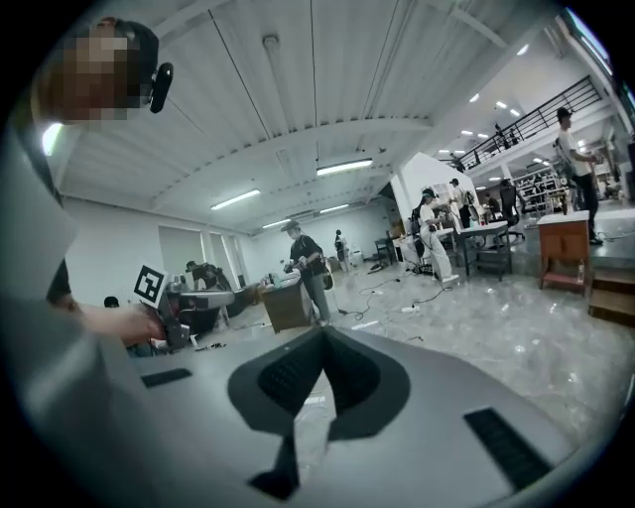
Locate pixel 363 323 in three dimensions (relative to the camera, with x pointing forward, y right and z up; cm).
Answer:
(178.7, 51.6, -94.1)

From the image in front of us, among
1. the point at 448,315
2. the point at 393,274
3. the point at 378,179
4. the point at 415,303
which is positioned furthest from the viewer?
the point at 378,179

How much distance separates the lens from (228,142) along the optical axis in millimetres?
1630

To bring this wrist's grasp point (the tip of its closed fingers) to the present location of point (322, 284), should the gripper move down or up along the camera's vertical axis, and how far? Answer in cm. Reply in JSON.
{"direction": "down", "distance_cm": 38.9}

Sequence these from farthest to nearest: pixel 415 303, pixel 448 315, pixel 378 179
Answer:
pixel 378 179
pixel 415 303
pixel 448 315

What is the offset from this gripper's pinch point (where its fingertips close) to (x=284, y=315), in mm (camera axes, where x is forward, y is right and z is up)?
(1645, -484, -745)

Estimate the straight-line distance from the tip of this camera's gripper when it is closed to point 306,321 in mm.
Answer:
1894

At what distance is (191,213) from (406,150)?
541.1 cm

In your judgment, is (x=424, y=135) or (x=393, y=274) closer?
(x=424, y=135)

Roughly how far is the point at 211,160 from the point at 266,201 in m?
2.14

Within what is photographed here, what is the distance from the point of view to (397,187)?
13.670 feet

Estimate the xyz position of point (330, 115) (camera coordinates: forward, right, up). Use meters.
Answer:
(1.706, 0.103, 1.944)

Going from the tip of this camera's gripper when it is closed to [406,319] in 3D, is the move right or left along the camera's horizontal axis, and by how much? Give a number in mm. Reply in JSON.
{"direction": "right", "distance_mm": 988}

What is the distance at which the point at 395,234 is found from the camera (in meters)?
4.45

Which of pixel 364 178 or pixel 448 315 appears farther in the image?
pixel 364 178

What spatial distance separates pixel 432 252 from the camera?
2.17m

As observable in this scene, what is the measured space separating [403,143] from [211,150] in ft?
12.08

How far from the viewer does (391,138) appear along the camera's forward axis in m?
2.48

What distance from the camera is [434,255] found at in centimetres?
215.2

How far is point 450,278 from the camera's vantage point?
2093mm

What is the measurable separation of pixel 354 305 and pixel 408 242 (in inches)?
93.70

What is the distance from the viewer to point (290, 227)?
205.9 centimetres

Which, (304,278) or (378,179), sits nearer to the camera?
(304,278)

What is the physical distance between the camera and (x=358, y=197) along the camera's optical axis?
193.92 inches

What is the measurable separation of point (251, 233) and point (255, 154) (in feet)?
10.46

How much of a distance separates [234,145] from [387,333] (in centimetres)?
318.1

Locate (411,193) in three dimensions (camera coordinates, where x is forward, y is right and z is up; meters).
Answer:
(3.465, 2.299, 1.504)
